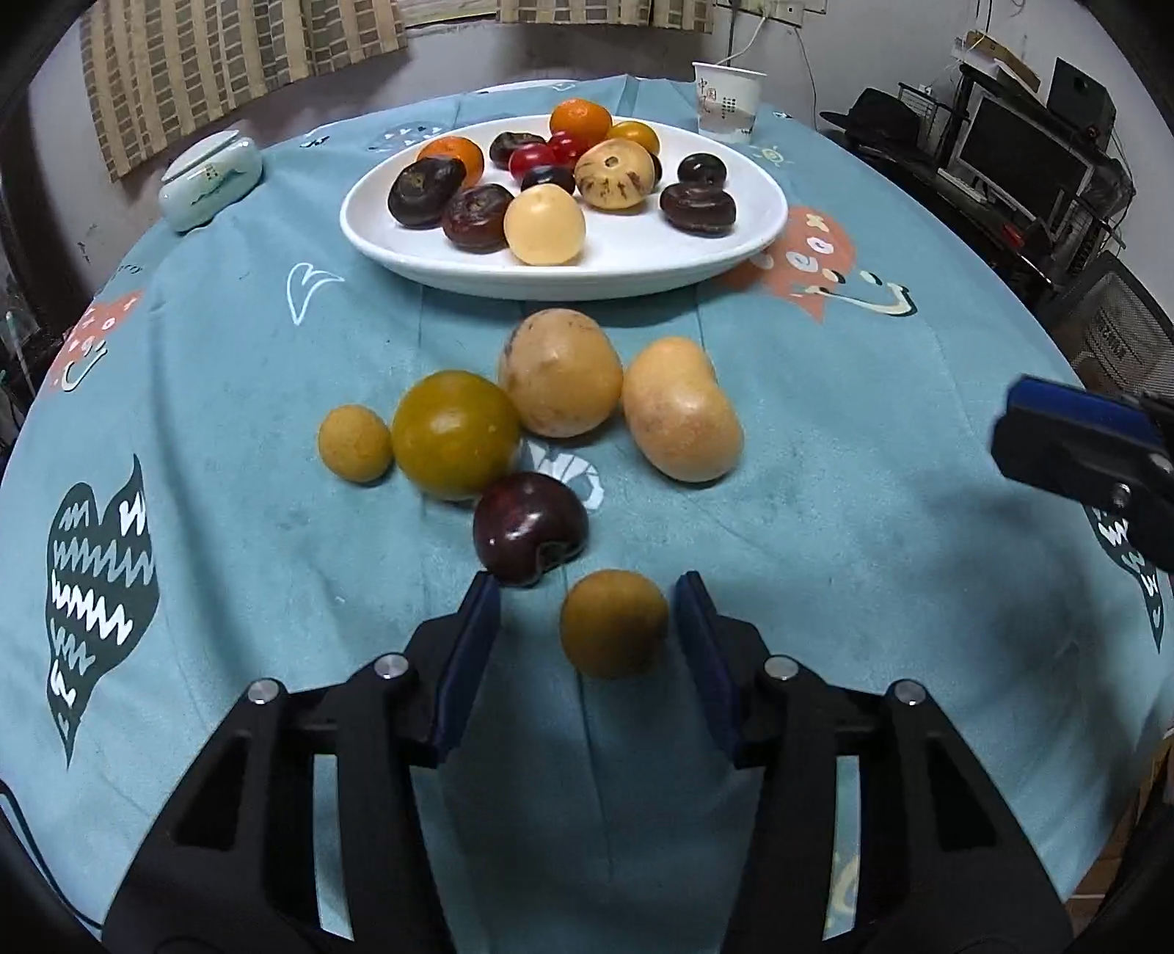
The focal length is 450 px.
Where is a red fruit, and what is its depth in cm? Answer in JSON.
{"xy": [536, 153], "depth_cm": 23.2}
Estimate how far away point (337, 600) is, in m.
0.12
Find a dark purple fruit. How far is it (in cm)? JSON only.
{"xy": [527, 521], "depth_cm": 11.4}
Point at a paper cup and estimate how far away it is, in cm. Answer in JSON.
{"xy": [727, 91], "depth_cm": 28.9}
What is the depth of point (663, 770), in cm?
9.6
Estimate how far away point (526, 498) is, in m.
0.12
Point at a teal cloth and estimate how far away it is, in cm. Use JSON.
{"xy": [588, 820], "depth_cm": 8.8}
